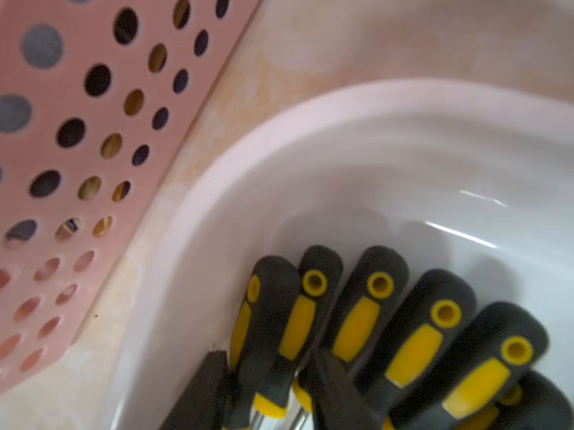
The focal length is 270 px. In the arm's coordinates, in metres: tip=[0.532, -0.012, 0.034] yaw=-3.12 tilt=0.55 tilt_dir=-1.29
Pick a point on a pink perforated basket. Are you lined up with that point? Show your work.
Pink perforated basket: at (76, 65)
Where the gripper would land: (267, 364)
Gap right in the image ≈ -0.035 m
Gap up in the image ≈ 0.079 m
Image right, in the arm's axes = (cos(yaw), sin(yaw)) = (cos(-3.12), sin(-3.12)) = (-1.000, -0.022)
Image up, in the arm's axes = (-sin(yaw), cos(yaw)) = (0.022, -1.000)
Move = gap right × image right + gap up × image up = -0.035 × (-1.000, -0.022) + 0.079 × (0.022, -1.000) = (0.037, -0.078) m
Goal = tip + move = (0.532, -0.012) + (0.037, -0.078) = (0.569, -0.090) m
Distance to move = √(0.037² + (-0.078)²) = 0.086 m
Lined up (within 0.02 m)? 0.086 ≥ 0.02, so no
